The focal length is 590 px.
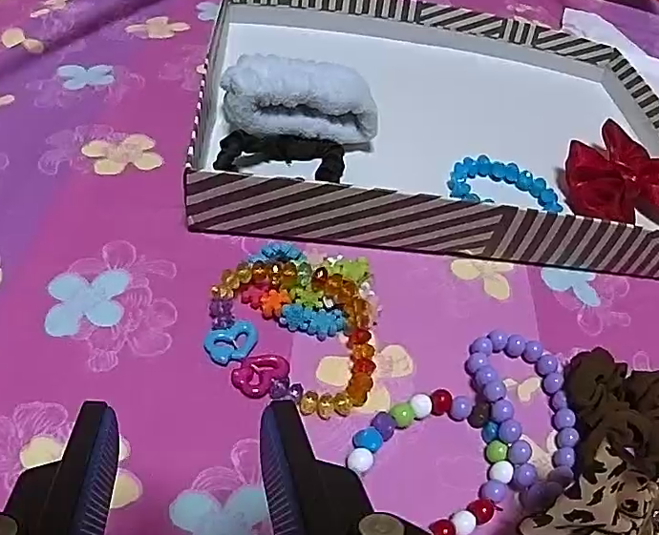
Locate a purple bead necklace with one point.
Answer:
(506,419)

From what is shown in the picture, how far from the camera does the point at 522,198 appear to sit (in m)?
0.329

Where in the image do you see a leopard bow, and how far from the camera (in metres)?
(612, 485), 0.169 metres

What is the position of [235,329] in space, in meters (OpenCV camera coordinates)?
(-0.038, 0.025, 0.237)

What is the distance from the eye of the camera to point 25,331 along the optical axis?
0.219 meters

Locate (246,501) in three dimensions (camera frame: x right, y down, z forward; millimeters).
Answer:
(-26, 82, 193)

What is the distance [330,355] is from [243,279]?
4.8cm

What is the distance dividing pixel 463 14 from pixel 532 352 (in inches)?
11.11

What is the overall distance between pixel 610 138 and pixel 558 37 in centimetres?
12.3

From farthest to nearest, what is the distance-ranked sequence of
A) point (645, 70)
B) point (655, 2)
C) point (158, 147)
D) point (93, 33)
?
point (655, 2) → point (645, 70) → point (93, 33) → point (158, 147)

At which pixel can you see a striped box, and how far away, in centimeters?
(382,227), 27.1 centimeters

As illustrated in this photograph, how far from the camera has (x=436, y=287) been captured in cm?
27.5

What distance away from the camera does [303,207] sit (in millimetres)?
260

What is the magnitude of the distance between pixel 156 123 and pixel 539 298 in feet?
0.759

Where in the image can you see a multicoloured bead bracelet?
[302, 310]

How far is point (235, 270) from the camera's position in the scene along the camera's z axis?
24.6cm

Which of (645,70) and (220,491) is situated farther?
(645,70)

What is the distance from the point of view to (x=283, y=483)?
9.7 cm

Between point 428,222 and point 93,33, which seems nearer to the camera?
point 428,222

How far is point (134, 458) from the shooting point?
19.5cm

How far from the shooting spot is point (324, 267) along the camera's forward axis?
0.247 m
